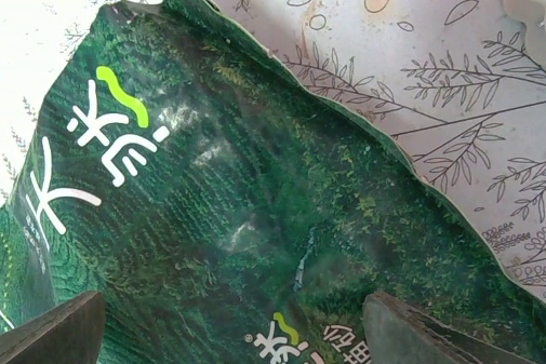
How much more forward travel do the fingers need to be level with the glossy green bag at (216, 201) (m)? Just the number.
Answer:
0.019
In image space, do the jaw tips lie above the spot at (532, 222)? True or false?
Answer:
false
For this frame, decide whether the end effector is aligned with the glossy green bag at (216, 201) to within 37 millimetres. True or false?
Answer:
true
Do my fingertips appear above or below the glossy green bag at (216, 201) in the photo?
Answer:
below
